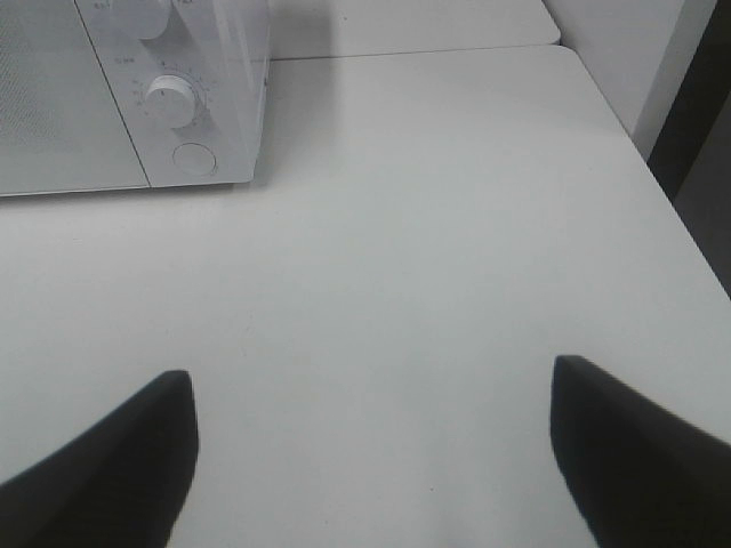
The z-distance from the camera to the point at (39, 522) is 0.066 m.
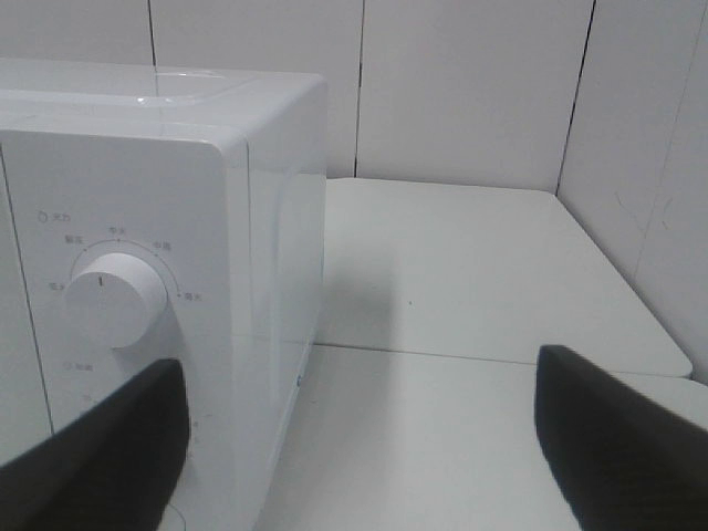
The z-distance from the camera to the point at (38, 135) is 0.216 m.
